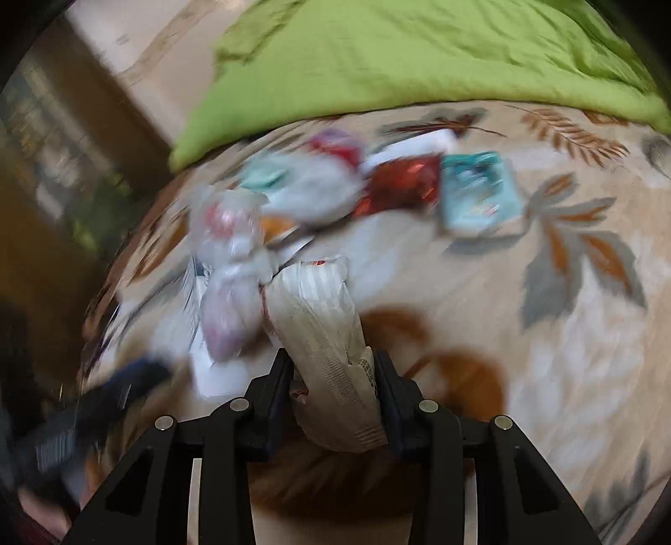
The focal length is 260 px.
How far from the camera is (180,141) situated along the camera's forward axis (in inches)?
18.80

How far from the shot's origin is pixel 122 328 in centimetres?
26.6

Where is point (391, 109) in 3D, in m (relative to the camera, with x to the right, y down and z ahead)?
(0.091, -0.271, 0.311)

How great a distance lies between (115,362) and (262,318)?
0.262 metres

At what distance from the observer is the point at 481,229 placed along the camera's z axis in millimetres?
136

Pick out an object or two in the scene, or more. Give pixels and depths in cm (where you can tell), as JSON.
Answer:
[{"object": "blurred clear bag", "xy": [231, 268]}, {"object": "white tube", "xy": [414, 147], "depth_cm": 18.3}, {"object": "red foil wrapper", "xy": [402, 185], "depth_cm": 16.3}, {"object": "pale striped wrapper", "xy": [319, 310], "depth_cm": 11.8}, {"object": "teal packet", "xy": [477, 193], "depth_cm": 13.9}]

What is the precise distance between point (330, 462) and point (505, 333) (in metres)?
0.110

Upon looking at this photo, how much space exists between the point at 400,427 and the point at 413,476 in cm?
4.7

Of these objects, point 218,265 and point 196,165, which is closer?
point 218,265

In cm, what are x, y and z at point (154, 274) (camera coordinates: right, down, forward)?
(-25.0, -2.1, 30.3)

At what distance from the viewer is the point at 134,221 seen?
0.739 m

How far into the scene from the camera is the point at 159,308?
246 millimetres

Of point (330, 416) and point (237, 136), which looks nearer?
point (330, 416)

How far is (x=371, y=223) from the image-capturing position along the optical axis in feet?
0.626

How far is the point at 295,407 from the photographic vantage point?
105 mm

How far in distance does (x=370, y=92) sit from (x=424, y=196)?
27.6 cm

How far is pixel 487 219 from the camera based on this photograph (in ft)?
0.439

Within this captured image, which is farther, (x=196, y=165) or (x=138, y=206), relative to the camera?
(x=138, y=206)
